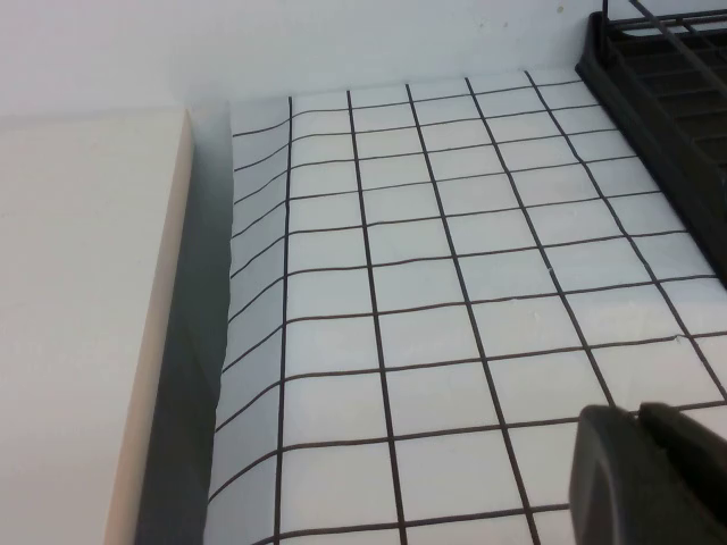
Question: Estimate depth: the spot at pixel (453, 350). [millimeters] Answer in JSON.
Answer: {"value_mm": 311}

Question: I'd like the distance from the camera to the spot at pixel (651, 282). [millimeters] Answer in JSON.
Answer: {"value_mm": 335}

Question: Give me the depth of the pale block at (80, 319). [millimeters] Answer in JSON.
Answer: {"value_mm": 350}

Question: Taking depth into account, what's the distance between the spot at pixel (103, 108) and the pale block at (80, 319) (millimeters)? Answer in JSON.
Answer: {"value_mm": 235}

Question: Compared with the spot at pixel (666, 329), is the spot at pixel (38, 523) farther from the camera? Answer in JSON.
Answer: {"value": false}

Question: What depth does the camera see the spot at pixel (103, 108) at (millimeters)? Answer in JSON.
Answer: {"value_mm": 523}

